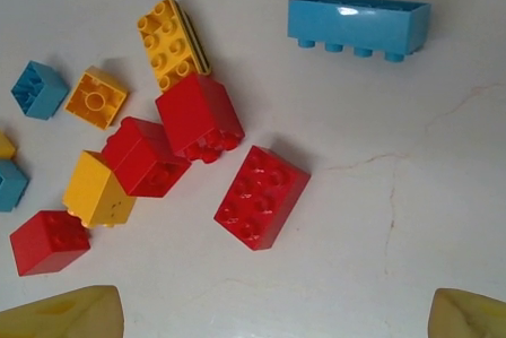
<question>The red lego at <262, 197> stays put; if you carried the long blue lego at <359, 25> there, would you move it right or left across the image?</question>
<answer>left</answer>
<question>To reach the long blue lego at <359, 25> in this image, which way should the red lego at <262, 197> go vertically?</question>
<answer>up</answer>
